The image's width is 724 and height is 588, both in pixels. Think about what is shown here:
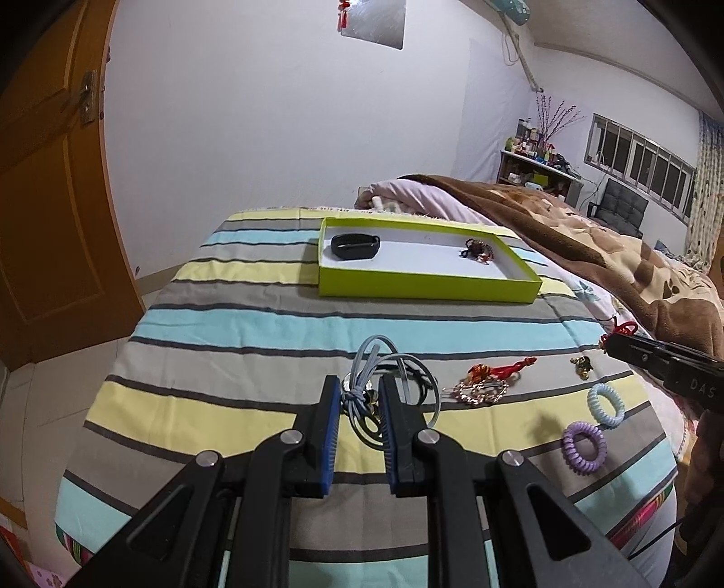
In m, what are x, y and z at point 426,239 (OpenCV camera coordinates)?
(0.106, -0.111, 0.412)

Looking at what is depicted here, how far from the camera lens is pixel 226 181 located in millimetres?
1048

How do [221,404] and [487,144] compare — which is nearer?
[221,404]

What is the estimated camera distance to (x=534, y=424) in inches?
7.09

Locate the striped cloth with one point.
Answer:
[226,326]

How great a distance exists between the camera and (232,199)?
111.8 centimetres

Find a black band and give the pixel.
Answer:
(355, 245)

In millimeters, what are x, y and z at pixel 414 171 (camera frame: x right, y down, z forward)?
(359, -888, 1594)

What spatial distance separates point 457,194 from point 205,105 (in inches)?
41.48

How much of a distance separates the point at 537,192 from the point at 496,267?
1.32 meters

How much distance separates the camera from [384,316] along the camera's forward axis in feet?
0.89

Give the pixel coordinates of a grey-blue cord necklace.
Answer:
[369, 362]

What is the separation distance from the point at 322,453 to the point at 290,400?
12.9cm

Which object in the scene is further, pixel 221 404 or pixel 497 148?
pixel 497 148

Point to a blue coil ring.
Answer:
[604,405]

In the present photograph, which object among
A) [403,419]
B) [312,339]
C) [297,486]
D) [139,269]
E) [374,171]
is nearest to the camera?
[297,486]

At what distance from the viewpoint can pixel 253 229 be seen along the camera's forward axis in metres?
0.41

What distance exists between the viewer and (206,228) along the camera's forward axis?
111.7cm

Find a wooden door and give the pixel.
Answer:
(40, 203)

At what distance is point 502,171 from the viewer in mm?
2049

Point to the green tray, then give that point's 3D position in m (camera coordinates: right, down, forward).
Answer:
(430,287), at (0.077, -0.025, 0.287)

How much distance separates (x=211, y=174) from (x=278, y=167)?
1.043 feet

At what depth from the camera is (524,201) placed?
89.3cm
